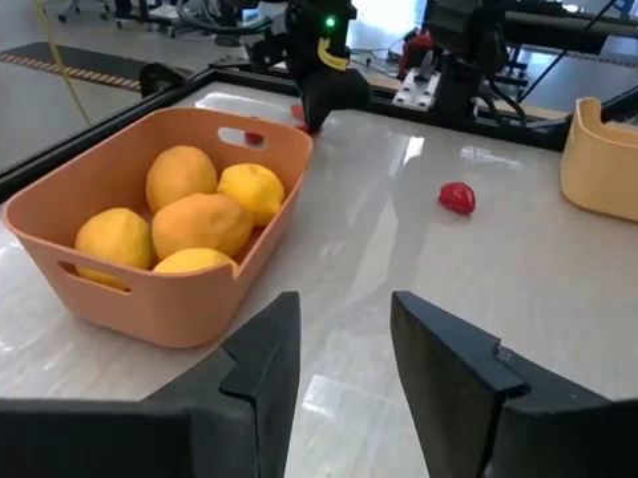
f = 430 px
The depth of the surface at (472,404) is 6.6cm.
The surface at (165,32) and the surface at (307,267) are 469.7cm apart.
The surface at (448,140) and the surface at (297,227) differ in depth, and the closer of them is the surface at (297,227).
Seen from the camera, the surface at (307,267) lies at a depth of 35.6cm.
